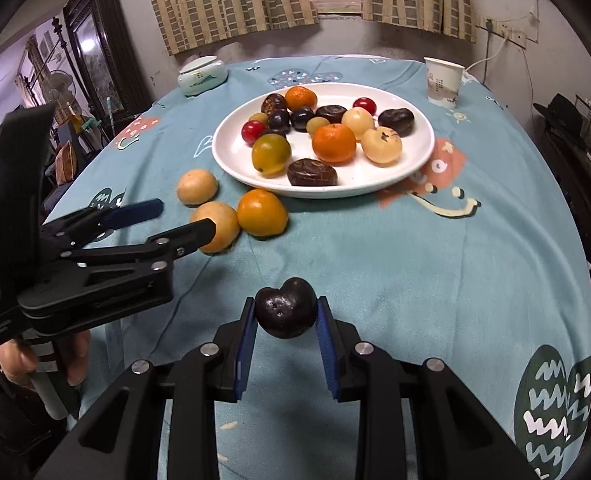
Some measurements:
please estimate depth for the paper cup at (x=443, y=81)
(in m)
0.267 meters

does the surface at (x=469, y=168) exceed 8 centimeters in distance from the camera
Yes

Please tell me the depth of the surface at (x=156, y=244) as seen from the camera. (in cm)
11.3 centimeters

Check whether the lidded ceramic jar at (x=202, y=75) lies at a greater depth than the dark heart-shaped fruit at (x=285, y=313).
Yes

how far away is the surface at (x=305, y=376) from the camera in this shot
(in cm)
13.3 centimeters

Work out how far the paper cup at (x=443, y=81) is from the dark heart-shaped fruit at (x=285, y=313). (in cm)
41.3 centimeters

